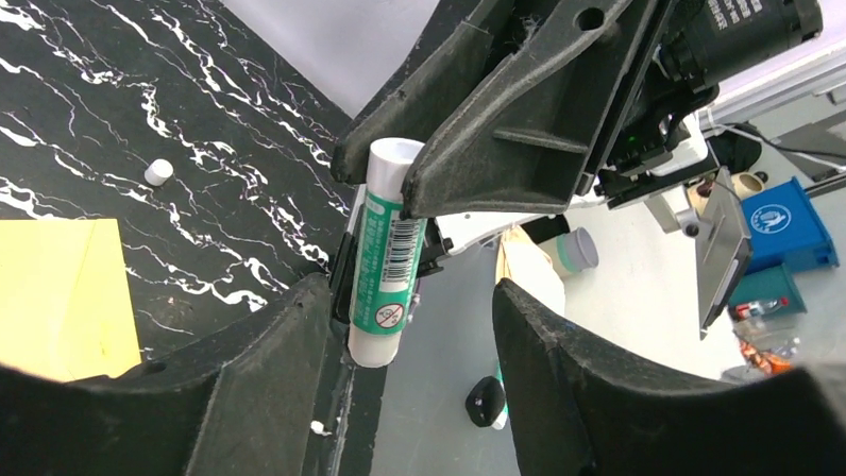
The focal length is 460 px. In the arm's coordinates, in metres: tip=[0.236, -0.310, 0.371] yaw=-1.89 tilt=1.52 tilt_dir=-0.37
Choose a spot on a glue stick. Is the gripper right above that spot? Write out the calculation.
Glue stick: at (391, 236)
Where the gripper would land: (66, 429)
Error right in the picture ~ -0.021 m, after correcting for the viewing angle (in raw pixels, the point is right of the landing spot)
Error up in the picture ~ 0.000 m
Picture right, in the arm's axes = (cos(yaw), sin(yaw)) = (cos(-1.89), sin(-1.89)) = (-0.314, -0.949)
Picture up, in the arm's axes = (-sin(yaw), cos(yaw)) = (0.949, -0.314)
Move = error right * picture right + error up * picture up = -0.021 * (-0.314, -0.949) + 0.000 * (0.949, -0.314) = (0.007, 0.020) m
Goal = tip + move = (0.236, -0.310) + (0.007, 0.020) = (0.243, -0.290) m
Length of the move = sqrt(0.007**2 + 0.020**2) = 0.021 m
Lined up (within 0.02 m)? 0.021 >= 0.02, so no
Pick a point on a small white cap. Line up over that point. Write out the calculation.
Small white cap: at (159, 172)
Where the gripper would land: (66, 429)
Error right in the picture ~ -0.016 m, after correcting for the viewing angle (in raw pixels, the point is right of the landing spot)
Error up in the picture ~ 0.236 m
Picture right, in the arm's axes = (cos(yaw), sin(yaw)) = (cos(-1.89), sin(-1.89)) = (-0.314, -0.949)
Picture up, in the arm's axes = (-sin(yaw), cos(yaw)) = (0.949, -0.314)
Move = error right * picture right + error up * picture up = -0.016 * (-0.314, -0.949) + 0.236 * (0.949, -0.314) = (0.229, -0.059) m
Goal = tip + move = (0.236, -0.310) + (0.229, -0.059) = (0.465, -0.369) m
Length of the move = sqrt(0.229**2 + (-0.059)**2) = 0.236 m
Lined up before moving (within 0.02 m)? 0.236 >= 0.02, so no
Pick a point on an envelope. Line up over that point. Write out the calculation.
Envelope: at (53, 310)
Where the gripper would land: (66, 429)
Error right in the picture ~ -0.043 m
Error up in the picture ~ 0.082 m
Picture right, in the arm's axes = (cos(yaw), sin(yaw)) = (cos(-1.89), sin(-1.89)) = (-0.314, -0.949)
Picture up, in the arm's axes = (-sin(yaw), cos(yaw)) = (0.949, -0.314)
Move = error right * picture right + error up * picture up = -0.043 * (-0.314, -0.949) + 0.082 * (0.949, -0.314) = (0.091, 0.015) m
Goal = tip + move = (0.236, -0.310) + (0.091, 0.015) = (0.327, -0.295) m
Length of the move = sqrt(0.091**2 + 0.015**2) = 0.092 m
Lined up before moving (within 0.02 m)? 0.092 >= 0.02, so no
